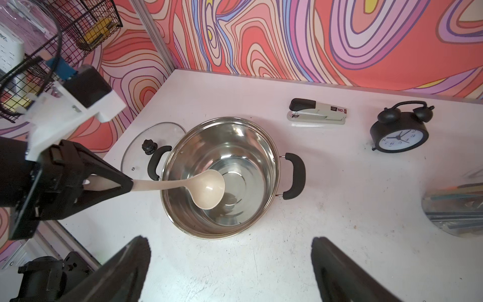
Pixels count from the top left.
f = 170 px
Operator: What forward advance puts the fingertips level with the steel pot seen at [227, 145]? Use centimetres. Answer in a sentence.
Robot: In the pointing direction, the distance still to close between the jaws and the steel pot seen at [227, 145] is 36.1 centimetres.
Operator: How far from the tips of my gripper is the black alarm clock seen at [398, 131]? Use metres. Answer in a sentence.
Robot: From the fingertips, the distance to the black alarm clock seen at [398, 131] comes to 0.438 metres.
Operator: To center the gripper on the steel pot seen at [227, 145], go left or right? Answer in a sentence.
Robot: The steel pot seen at [227, 145] lies to the gripper's left.
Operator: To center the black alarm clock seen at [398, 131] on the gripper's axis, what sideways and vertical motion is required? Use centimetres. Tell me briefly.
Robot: It's 34.2 centimetres to the right and 3.6 centimetres down.
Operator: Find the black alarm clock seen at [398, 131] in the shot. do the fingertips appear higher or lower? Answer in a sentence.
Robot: The fingertips are lower in the shot.
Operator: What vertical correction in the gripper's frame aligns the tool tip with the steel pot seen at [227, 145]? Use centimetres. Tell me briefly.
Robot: Shift 10.8 centimetres down.
